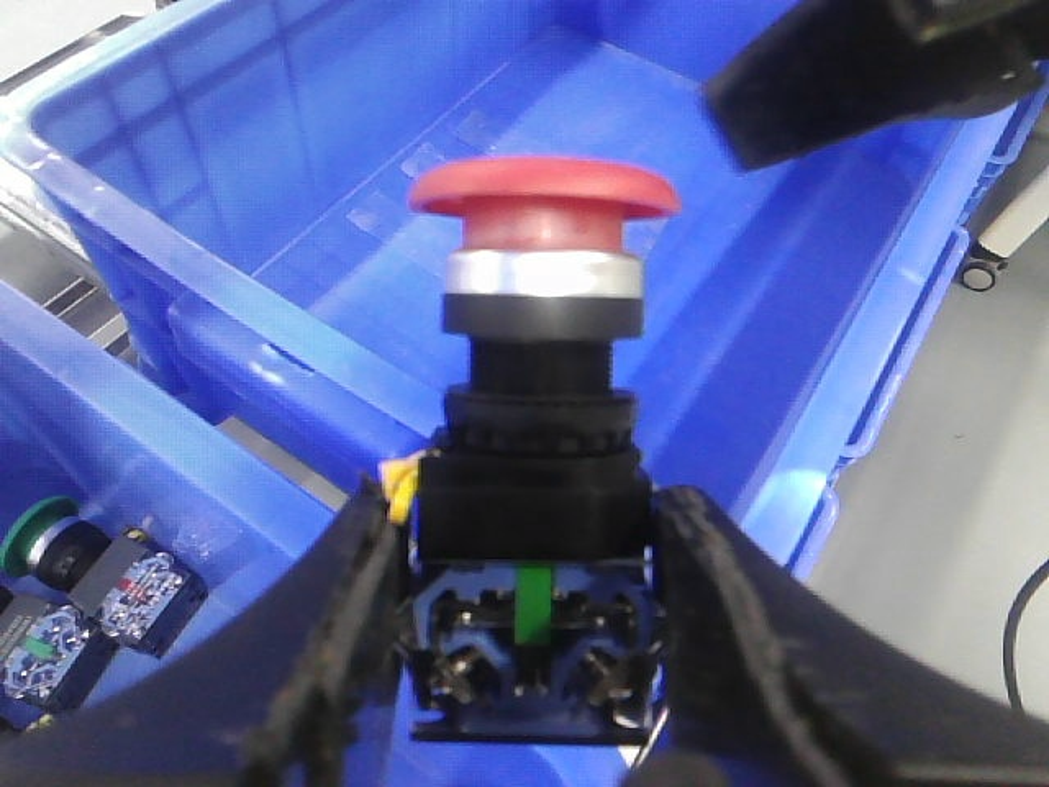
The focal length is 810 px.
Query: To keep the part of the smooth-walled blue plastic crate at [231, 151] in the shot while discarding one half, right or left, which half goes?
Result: Right.
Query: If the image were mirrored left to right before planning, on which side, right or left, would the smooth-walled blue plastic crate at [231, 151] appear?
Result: Right.
